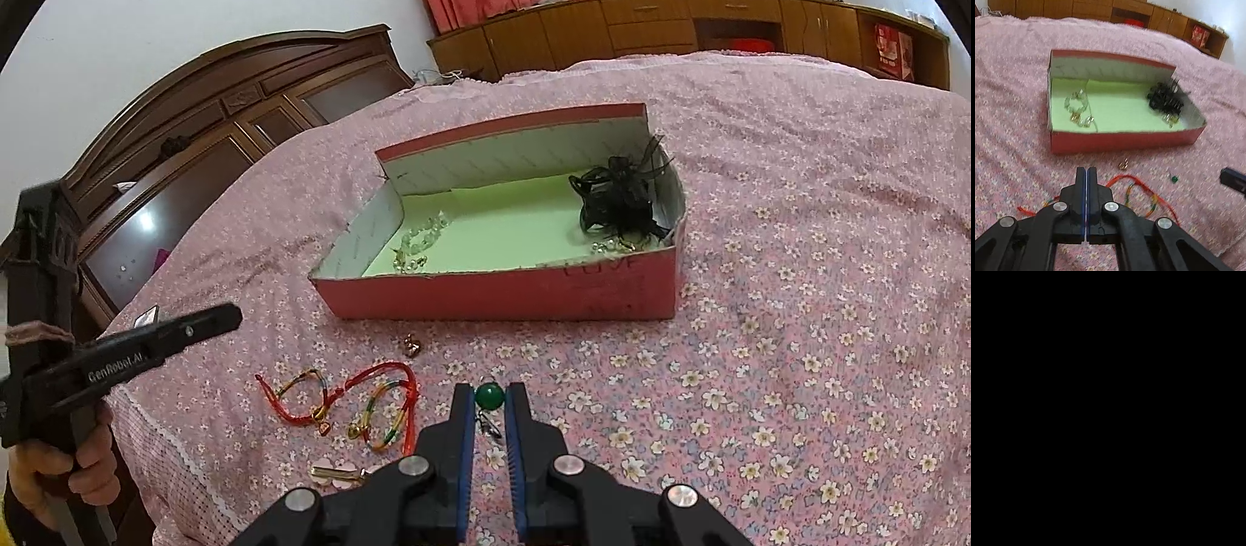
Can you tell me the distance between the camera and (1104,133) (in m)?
0.207

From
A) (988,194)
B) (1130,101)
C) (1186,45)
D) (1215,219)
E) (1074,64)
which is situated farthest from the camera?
(1186,45)

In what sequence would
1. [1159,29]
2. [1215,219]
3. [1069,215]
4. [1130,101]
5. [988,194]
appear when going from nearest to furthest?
[1069,215], [988,194], [1215,219], [1130,101], [1159,29]

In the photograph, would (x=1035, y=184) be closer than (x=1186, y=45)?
Yes

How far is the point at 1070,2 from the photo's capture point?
5.265 feet

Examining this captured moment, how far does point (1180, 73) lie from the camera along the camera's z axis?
1.696 ft

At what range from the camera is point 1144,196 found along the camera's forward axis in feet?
0.700

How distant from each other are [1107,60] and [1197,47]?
2.148 metres

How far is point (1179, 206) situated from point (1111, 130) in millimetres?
160

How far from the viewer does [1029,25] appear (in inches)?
28.99

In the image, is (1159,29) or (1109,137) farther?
(1159,29)

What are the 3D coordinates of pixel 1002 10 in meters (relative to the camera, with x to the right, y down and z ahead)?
(-1.283, -1.593, 1.371)

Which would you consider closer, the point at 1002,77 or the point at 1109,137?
the point at 1109,137

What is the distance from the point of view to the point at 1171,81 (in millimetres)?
365

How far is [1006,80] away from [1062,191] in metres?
0.338

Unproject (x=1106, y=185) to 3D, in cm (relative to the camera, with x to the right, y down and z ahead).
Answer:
(-0.4, 6.4, 21.4)

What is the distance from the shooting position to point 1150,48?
1.922ft

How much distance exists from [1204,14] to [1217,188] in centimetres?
283.5

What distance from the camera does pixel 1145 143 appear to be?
0.252 m

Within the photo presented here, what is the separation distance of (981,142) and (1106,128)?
198 millimetres

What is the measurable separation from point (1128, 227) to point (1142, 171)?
7.04 inches

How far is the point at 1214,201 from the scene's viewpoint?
0.223 metres

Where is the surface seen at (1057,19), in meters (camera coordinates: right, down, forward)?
(-0.616, -1.481, 1.720)
